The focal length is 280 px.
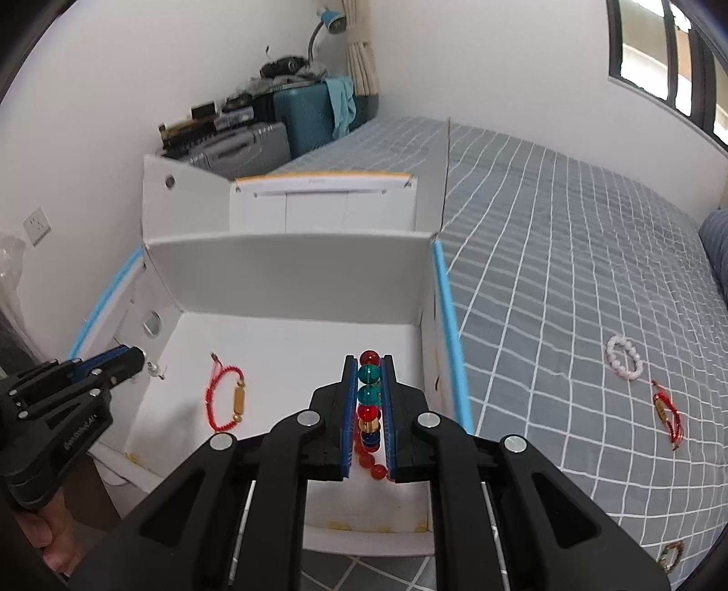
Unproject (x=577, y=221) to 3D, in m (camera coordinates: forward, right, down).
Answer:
(0.524, 0.496, -0.180)

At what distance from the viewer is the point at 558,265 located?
0.40m

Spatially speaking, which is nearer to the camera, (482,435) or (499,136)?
(482,435)

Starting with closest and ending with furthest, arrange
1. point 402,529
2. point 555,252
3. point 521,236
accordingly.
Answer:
1. point 402,529
2. point 555,252
3. point 521,236

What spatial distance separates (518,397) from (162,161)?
51.1 centimetres

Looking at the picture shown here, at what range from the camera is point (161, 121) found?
58.1 centimetres

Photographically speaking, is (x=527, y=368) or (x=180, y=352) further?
(x=180, y=352)

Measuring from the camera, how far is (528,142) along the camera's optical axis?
82.3 cm

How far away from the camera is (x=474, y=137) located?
2.790 feet

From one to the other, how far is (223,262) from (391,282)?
0.18m

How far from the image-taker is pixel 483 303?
1.101ft

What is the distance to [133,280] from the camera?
0.23 m

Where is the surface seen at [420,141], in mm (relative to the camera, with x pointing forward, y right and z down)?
(863, 173, -540)

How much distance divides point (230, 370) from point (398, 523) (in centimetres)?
22.6

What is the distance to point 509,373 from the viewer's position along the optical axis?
0.26 metres

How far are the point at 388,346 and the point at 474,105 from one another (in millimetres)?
1067

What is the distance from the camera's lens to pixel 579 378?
0.25 m

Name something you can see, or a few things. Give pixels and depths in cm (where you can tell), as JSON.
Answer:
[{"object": "white open box", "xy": [291, 268], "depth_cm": 26.9}, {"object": "red cord bracelet", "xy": [225, 396]}, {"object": "white bead bracelet", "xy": [626, 359]}, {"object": "multicoloured bead bracelet", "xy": [369, 391]}]
